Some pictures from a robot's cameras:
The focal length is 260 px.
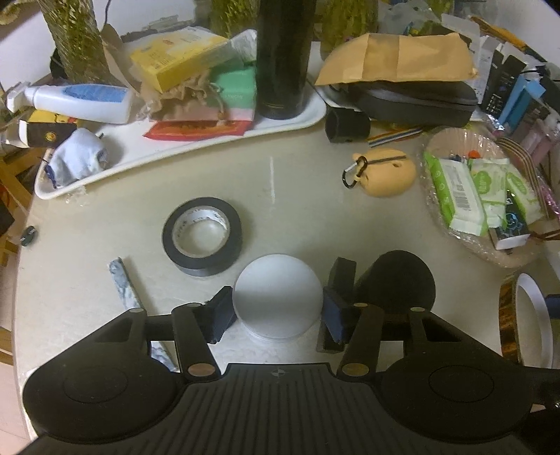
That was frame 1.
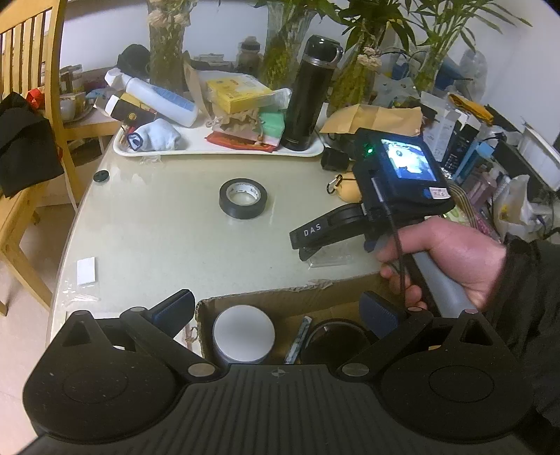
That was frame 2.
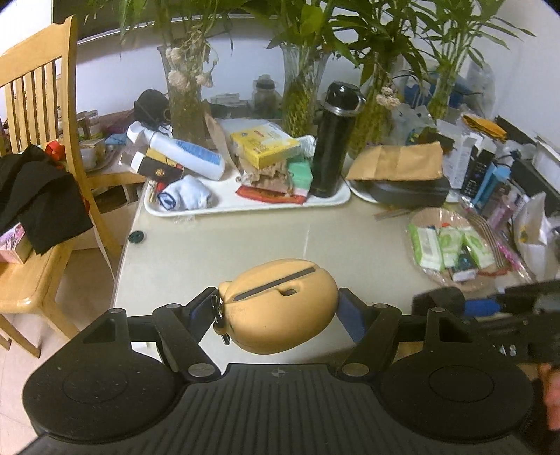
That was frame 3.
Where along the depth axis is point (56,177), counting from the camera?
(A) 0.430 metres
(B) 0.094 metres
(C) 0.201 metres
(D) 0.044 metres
(A)
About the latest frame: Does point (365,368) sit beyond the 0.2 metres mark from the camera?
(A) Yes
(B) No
(B)
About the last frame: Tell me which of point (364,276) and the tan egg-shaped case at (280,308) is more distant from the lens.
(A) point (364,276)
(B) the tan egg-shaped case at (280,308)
(A)
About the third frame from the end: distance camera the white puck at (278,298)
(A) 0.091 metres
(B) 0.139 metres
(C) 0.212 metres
(B)
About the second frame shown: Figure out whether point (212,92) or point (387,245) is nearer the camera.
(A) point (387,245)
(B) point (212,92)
(A)
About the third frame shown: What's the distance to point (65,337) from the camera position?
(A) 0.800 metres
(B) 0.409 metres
(B)
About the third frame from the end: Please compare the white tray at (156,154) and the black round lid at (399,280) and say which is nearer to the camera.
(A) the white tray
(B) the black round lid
(B)
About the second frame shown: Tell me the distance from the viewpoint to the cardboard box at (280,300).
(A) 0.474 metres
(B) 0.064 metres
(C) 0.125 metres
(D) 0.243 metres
(D)
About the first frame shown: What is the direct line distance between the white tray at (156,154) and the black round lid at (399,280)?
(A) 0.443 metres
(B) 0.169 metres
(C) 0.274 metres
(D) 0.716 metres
(C)
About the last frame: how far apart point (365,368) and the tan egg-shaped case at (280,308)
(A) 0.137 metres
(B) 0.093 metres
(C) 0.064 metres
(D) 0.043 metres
(C)
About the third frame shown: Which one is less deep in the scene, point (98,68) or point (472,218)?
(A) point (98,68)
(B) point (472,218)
(B)
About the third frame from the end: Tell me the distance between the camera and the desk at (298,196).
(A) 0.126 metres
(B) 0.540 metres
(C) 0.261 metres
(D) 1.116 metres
(C)
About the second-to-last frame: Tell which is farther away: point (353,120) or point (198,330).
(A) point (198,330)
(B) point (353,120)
(B)
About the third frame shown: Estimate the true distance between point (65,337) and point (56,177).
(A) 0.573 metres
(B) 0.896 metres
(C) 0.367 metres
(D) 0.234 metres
(C)
